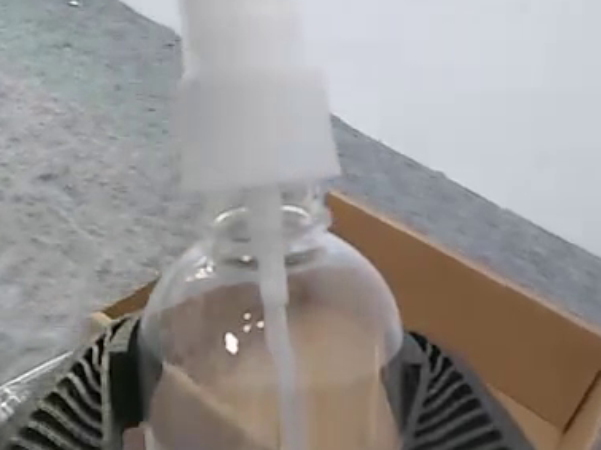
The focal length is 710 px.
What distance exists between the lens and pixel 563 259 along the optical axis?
0.46m

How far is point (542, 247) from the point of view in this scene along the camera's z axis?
46.6 centimetres

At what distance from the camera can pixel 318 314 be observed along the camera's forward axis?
0.11 metres

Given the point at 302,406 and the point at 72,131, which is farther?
the point at 72,131

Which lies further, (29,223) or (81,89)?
(81,89)

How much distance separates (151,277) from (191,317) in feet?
0.79

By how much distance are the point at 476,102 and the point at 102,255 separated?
0.916 feet

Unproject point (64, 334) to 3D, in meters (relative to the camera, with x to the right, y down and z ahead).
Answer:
(-0.100, 0.046, 0.304)

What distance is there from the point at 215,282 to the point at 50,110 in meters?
0.39

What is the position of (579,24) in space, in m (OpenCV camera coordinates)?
(0.173, -0.124, 0.443)

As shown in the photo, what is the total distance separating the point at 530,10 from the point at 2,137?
33.6 centimetres

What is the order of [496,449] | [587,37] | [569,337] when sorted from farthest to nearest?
1. [587,37]
2. [569,337]
3. [496,449]

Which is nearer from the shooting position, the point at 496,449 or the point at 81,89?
the point at 496,449

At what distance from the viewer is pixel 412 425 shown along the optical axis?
0.10 meters

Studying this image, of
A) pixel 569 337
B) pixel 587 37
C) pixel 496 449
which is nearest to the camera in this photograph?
pixel 496 449

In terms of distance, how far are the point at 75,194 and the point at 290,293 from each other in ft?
1.00

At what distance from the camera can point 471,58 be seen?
0.49m

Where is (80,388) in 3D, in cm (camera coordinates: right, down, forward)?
(-3.3, 2.5, 10.9)

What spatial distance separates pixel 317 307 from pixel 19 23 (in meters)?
0.53

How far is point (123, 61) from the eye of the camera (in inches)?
21.66

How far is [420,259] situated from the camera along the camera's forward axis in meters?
0.34

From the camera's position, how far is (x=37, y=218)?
1.190 ft

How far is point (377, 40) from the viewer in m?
0.52
